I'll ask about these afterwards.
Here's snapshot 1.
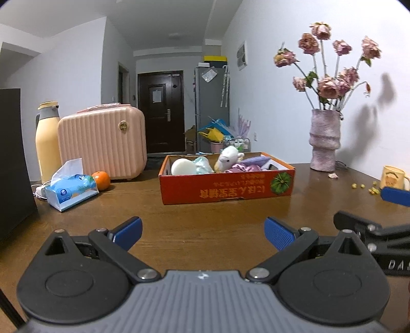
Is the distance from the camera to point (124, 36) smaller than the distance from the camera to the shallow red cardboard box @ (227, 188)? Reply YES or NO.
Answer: NO
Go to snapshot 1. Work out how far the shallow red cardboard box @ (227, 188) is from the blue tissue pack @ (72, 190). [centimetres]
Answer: 39cm
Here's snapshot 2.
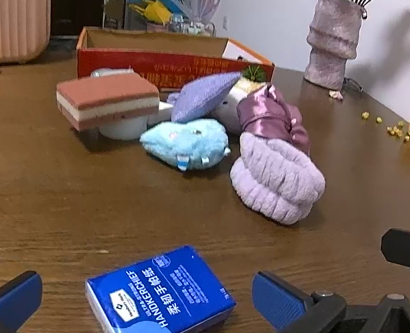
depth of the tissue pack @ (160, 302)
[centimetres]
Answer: 17cm.
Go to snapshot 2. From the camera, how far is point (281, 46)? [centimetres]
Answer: Estimated at 143cm.
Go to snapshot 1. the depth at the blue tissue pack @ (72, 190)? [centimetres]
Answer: 40cm, roughly.
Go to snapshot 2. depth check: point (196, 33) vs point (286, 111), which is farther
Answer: That would be point (196, 33).
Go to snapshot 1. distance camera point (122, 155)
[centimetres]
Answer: It's 56cm away.
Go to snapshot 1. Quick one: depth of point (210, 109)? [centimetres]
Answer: Looks like 309cm.
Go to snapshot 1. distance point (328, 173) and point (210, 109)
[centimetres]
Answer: Around 270cm.
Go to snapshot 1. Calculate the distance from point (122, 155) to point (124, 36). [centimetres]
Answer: Best guess: 380cm.
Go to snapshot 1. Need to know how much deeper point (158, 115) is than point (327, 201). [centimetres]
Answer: Point (158, 115) is 430cm farther back.
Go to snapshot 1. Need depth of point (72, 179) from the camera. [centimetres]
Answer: Around 43cm.
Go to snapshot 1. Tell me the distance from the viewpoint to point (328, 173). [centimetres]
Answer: Approximately 62cm.
